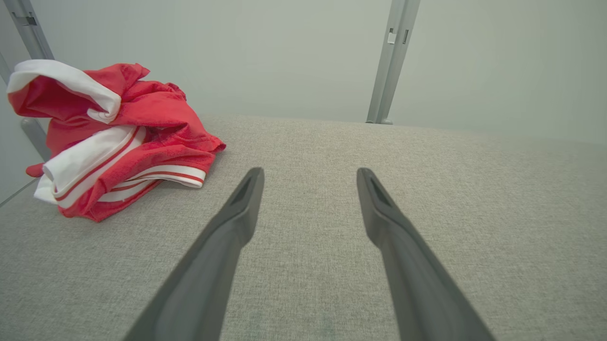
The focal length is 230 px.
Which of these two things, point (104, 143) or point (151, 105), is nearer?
point (104, 143)

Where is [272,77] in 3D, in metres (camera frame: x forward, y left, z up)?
(0.613, 0.081, 0.248)

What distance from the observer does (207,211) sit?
0.727 ft

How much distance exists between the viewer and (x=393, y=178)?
281 millimetres

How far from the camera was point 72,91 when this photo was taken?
0.602 feet

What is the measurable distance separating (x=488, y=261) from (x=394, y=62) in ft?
1.793

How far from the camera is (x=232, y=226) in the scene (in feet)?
0.258

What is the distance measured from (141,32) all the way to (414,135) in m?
0.663

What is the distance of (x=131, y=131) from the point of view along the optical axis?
0.736 feet

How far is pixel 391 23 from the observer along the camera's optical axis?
0.546 meters

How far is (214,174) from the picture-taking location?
10.32 inches

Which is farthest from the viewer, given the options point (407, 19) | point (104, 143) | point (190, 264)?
point (407, 19)

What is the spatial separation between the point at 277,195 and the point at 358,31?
507mm

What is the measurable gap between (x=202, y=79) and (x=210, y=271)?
0.659m

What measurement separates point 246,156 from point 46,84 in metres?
0.189

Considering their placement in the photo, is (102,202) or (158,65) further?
(158,65)

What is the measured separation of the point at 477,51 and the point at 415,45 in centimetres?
16.9

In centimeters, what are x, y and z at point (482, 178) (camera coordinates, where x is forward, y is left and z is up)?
(29.1, -22.7, -1.0)

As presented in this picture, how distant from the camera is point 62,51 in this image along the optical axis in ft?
1.839

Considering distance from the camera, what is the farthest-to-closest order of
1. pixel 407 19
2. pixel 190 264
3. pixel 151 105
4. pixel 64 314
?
pixel 407 19
pixel 151 105
pixel 64 314
pixel 190 264

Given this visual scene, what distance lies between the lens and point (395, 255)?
0.242ft

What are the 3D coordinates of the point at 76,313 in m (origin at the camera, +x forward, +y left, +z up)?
(0.150, 0.154, -0.097)
